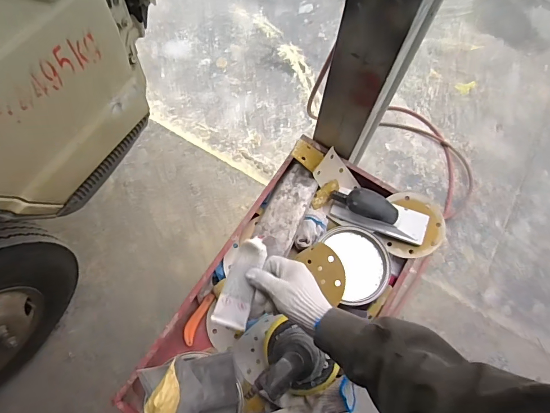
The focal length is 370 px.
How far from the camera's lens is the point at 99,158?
39.91 inches

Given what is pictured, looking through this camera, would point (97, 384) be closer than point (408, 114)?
Yes

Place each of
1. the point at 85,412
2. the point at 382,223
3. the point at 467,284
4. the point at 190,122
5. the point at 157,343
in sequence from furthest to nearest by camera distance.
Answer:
the point at 190,122
the point at 467,284
the point at 85,412
the point at 382,223
the point at 157,343

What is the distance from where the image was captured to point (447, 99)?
1.786 metres

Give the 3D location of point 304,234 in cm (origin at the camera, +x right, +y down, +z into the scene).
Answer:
(6.0, 5.6, 75.5)

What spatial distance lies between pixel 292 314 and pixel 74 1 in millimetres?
682

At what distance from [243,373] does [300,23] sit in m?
1.714

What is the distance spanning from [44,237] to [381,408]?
3.219 feet

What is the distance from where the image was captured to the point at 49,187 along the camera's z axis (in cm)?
91.0

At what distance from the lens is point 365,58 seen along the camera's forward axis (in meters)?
0.575

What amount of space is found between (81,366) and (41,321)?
25.8 cm

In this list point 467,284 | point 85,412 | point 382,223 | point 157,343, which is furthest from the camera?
point 467,284

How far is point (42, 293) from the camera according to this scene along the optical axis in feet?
3.759

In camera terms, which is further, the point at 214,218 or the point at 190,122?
the point at 190,122

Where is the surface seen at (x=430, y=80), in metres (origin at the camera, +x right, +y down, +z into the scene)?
(0.751, -0.607, 1.801)

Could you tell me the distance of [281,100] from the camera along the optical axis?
5.738 feet

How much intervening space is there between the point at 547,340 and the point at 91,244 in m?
1.857

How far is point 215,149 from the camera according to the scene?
1662 millimetres

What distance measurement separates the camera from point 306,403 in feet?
2.244

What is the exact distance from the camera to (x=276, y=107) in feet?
5.703

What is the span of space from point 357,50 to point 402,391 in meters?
0.472

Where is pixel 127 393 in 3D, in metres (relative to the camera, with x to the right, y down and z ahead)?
(-0.268, 0.339, 0.678)

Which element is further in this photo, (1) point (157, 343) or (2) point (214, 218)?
(2) point (214, 218)
